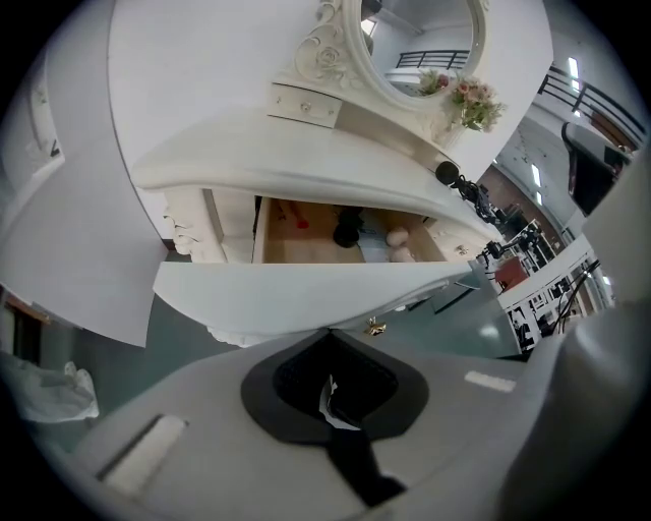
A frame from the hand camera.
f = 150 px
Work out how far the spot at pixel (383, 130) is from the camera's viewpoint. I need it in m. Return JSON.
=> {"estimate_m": 0.39}
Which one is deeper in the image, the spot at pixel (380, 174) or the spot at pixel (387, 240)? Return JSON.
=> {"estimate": "spot at pixel (387, 240)"}
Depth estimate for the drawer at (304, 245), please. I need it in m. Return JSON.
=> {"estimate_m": 0.27}
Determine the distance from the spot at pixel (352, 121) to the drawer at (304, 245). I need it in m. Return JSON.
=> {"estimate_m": 0.40}
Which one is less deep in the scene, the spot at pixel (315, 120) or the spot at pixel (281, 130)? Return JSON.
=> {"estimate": "spot at pixel (281, 130)"}
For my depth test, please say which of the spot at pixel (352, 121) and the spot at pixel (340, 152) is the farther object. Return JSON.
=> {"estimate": "spot at pixel (352, 121)"}
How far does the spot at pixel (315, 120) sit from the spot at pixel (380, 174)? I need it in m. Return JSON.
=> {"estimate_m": 0.25}
